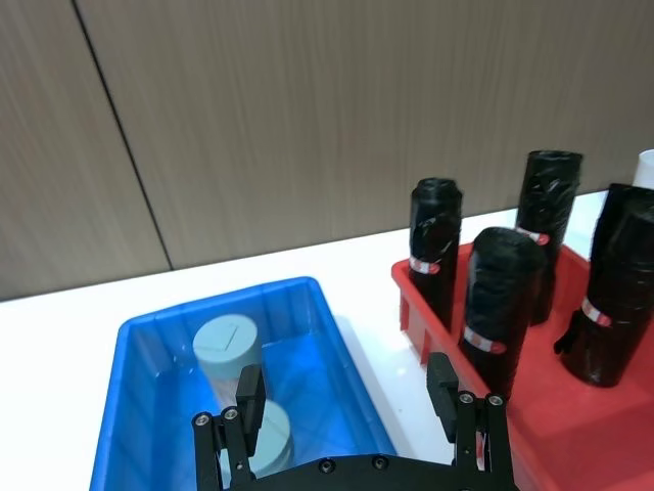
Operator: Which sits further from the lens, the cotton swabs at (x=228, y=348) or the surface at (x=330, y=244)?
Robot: the surface at (x=330, y=244)
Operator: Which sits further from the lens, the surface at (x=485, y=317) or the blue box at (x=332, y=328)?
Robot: the blue box at (x=332, y=328)
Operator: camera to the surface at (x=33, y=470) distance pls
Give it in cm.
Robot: roughly 32cm
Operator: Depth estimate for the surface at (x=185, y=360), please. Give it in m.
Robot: roughly 0.38m
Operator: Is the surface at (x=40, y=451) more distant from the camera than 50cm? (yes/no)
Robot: no
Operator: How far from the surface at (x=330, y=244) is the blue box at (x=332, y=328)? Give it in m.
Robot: roughly 0.25m
